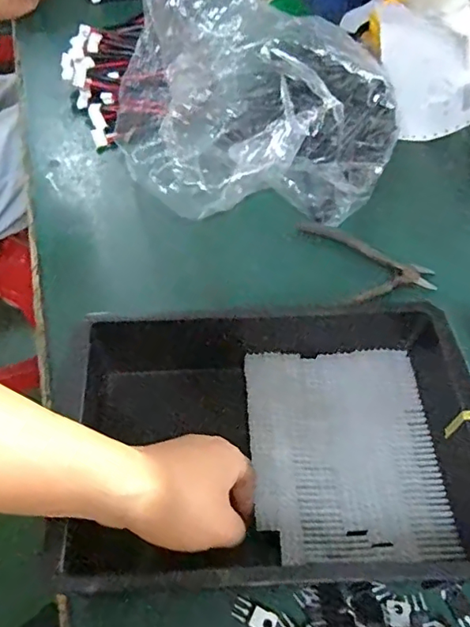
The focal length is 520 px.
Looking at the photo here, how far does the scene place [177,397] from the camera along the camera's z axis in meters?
0.462

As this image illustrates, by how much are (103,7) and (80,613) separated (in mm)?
914

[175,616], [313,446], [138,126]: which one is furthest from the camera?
[138,126]

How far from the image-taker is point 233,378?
46.6cm

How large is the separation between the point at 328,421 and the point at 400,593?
13.1 centimetres

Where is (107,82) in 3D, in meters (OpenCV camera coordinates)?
(-0.173, -0.309, 0.709)

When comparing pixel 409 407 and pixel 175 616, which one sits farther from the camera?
pixel 409 407

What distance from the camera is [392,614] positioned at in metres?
0.361

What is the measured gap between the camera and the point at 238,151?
584 millimetres

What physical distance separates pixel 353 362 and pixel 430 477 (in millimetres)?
107

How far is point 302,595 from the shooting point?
14.52 inches

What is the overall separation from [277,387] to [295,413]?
0.025m

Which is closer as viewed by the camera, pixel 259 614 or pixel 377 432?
pixel 259 614

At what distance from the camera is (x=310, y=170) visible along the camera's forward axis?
0.615 metres

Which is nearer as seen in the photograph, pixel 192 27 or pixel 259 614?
pixel 259 614

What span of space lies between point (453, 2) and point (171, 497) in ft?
2.522

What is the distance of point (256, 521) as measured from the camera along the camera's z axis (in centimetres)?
37.6

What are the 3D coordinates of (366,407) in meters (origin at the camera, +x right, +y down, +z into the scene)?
(0.105, 0.077, 0.428)

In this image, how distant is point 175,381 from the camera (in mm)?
463

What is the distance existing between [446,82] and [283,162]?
293mm

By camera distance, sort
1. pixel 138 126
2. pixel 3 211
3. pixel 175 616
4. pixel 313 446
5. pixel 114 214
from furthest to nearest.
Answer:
pixel 3 211 > pixel 138 126 > pixel 114 214 > pixel 313 446 > pixel 175 616

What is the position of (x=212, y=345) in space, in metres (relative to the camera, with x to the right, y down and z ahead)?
(-0.021, 0.029, 0.467)

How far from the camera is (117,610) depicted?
0.360m
